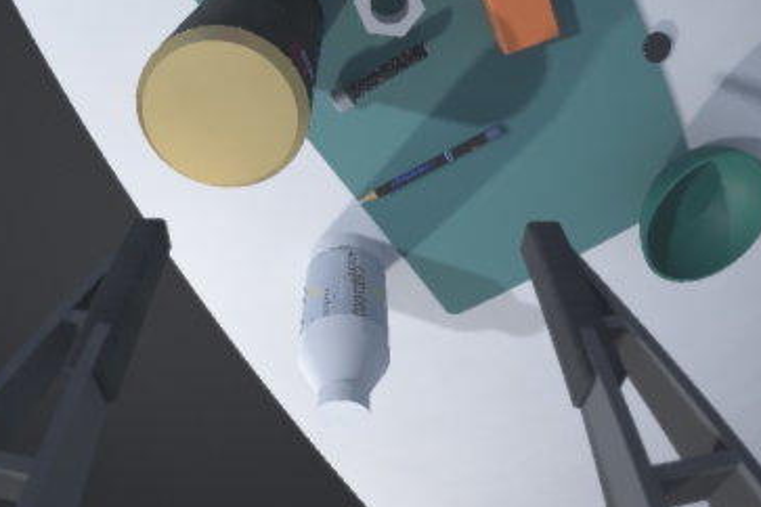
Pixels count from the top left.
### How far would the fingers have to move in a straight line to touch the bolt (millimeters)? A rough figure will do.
214

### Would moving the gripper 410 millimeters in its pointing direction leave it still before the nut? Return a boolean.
false

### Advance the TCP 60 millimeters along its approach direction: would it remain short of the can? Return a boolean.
true

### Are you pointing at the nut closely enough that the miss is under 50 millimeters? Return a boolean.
true

